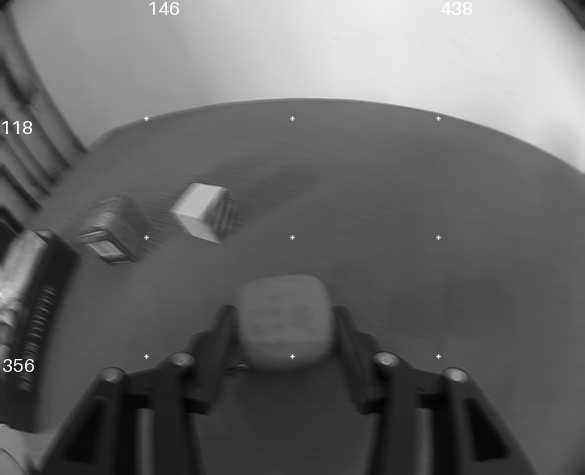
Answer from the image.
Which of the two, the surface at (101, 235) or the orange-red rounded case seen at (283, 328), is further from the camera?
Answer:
It would be the surface at (101, 235).
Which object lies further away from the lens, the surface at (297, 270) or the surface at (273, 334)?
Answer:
I think the surface at (297, 270).
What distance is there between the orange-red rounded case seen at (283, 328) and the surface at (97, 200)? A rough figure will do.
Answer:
About 35 cm apart.
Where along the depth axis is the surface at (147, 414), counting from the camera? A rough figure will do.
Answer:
Roughly 10 cm.
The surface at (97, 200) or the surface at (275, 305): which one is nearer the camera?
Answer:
It's the surface at (275, 305).
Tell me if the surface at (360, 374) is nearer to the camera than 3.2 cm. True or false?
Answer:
False
